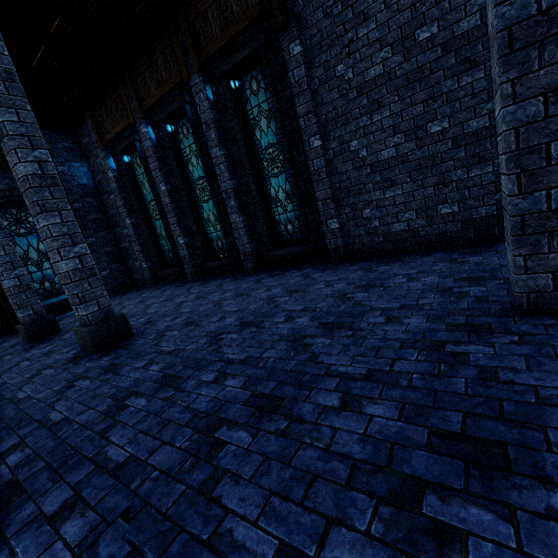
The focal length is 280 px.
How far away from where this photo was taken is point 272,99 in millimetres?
6879

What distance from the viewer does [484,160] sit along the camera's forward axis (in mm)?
5043

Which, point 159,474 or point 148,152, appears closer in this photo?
point 159,474

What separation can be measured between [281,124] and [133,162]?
283 inches

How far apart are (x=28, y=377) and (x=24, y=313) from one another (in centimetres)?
355

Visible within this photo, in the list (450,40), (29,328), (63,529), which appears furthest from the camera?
(29,328)

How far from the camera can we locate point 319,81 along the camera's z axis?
20.0ft

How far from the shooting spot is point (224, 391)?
110 inches

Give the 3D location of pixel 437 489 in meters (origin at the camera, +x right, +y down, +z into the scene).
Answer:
(0.81, 1.08, 1.42)

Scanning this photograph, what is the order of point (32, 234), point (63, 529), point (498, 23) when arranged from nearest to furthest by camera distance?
point (63, 529) → point (498, 23) → point (32, 234)

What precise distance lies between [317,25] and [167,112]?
5.26 meters

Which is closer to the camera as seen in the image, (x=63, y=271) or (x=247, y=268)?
(x=63, y=271)

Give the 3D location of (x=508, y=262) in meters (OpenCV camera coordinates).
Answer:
(2.59, -0.18, 3.14)

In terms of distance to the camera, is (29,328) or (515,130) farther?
(29,328)

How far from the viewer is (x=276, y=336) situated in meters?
3.74

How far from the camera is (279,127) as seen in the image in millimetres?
7012

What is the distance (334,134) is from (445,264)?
371cm

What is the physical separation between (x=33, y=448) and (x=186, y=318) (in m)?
3.22

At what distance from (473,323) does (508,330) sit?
295mm

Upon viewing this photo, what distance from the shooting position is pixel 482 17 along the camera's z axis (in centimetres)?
449

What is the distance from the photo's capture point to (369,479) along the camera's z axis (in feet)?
5.13

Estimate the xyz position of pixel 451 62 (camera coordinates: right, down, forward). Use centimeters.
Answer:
(300, -377, 486)

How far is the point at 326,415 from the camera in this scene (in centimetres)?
212
